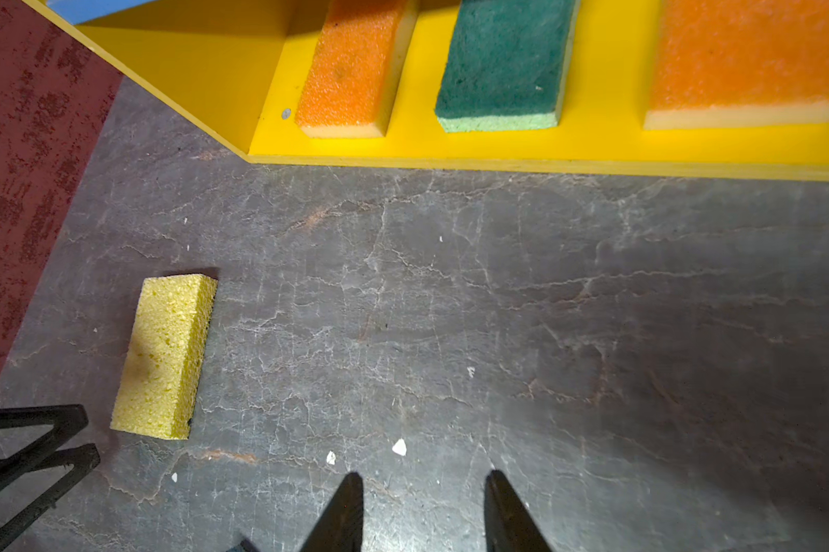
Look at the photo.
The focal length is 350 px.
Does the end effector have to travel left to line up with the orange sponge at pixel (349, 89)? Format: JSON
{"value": true}
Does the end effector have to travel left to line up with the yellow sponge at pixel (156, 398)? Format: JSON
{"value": true}
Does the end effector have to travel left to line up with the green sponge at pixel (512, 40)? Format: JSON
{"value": false}
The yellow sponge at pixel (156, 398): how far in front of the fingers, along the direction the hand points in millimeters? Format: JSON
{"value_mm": 148}
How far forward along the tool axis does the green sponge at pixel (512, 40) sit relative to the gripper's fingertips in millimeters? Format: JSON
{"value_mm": 176}
